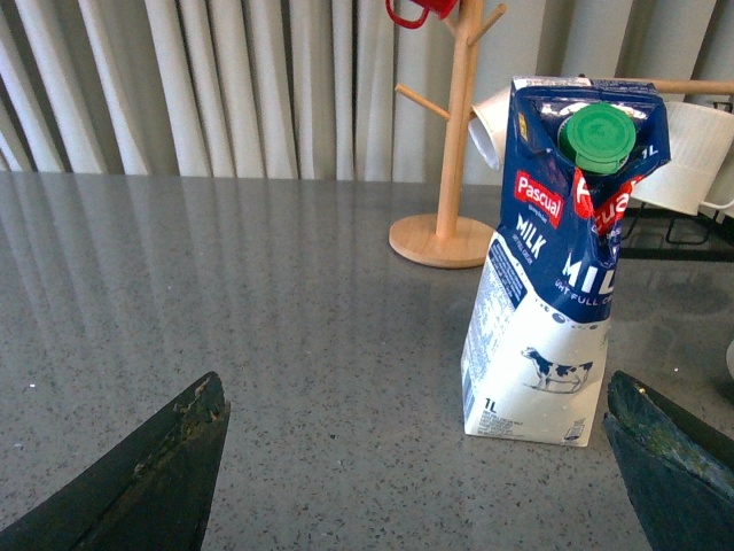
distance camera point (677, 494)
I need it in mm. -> 78 mm
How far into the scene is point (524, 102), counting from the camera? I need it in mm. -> 216 mm
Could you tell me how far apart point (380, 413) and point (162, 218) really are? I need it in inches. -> 16.6 in
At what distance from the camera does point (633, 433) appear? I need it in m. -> 0.088 m
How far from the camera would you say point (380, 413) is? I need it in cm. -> 29.9 cm
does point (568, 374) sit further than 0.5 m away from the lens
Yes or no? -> No
